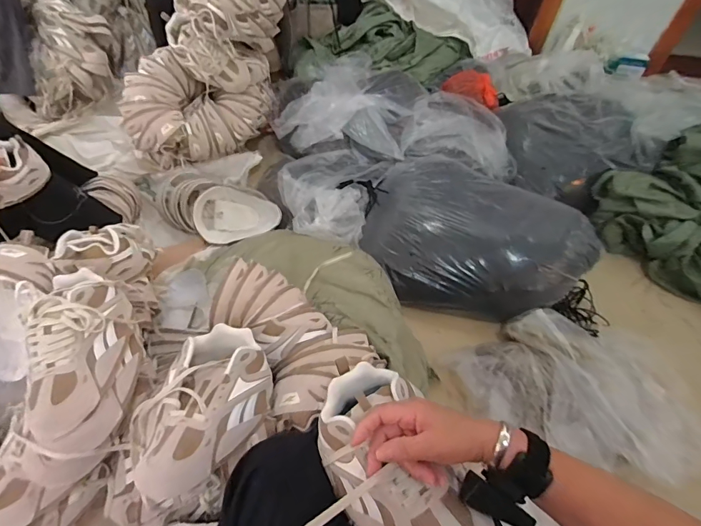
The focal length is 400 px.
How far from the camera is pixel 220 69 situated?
112.9 cm

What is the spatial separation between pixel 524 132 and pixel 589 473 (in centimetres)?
105.2

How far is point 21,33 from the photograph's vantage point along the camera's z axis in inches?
48.25

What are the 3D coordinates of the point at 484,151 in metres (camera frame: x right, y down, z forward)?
(0.394, -0.328, 1.208)

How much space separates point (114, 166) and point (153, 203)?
0.20 meters

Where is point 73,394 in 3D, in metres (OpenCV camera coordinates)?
(-0.362, 0.172, 0.508)

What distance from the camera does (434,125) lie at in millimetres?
1242

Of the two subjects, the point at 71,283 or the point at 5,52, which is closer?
the point at 71,283

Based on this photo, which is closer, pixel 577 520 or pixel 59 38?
pixel 577 520

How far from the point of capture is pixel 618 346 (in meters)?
1.01

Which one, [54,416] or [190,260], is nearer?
[54,416]

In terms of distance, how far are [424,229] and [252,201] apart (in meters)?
0.48

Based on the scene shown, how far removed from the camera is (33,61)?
1279 mm

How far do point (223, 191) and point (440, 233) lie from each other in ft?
1.97

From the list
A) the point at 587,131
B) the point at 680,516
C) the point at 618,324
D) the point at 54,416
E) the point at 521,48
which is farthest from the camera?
the point at 521,48

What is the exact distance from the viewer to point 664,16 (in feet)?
5.05

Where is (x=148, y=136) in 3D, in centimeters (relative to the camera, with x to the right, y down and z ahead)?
(-54.7, -34.0, 106.0)

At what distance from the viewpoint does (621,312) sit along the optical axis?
3.595 feet

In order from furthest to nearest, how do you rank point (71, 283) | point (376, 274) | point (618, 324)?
1. point (618, 324)
2. point (376, 274)
3. point (71, 283)

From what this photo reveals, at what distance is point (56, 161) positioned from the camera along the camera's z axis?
0.93 meters

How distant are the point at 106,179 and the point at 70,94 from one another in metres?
0.56

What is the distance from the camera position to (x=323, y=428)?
0.48m

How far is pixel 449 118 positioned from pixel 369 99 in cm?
26.8
